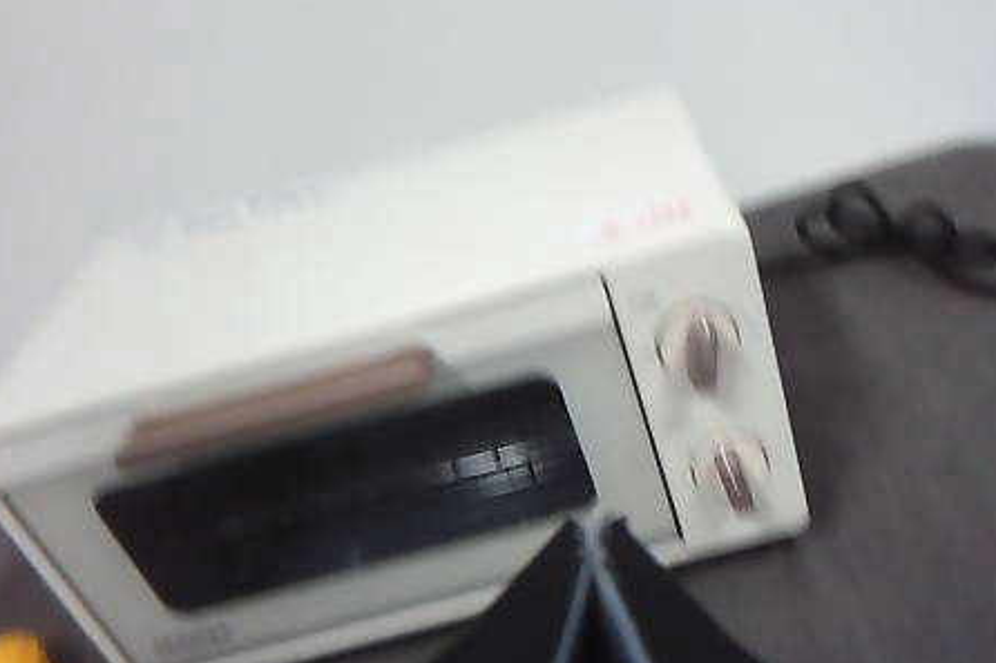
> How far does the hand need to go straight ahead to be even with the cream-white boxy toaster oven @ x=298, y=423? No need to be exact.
27 cm
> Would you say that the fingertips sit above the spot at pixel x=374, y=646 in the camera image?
yes
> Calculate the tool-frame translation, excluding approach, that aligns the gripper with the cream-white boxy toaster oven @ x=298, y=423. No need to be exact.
13 cm left, 11 cm down
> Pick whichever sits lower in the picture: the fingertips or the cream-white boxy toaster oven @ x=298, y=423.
the fingertips
